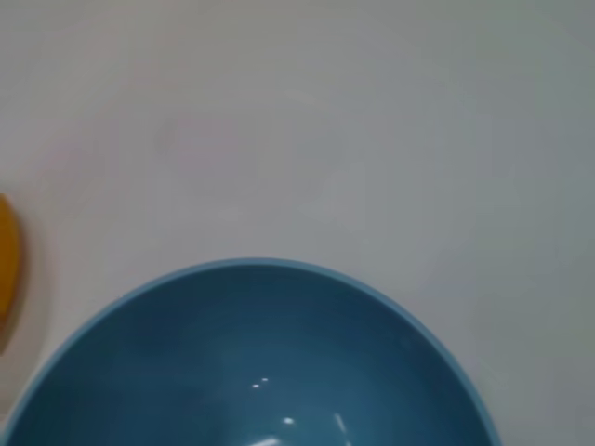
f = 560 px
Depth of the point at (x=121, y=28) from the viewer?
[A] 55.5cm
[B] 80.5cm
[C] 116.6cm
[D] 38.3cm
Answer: [D]
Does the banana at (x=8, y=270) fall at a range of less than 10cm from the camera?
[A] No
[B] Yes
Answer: [A]
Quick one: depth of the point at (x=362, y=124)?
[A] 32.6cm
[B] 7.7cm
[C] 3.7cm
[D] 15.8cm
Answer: [A]
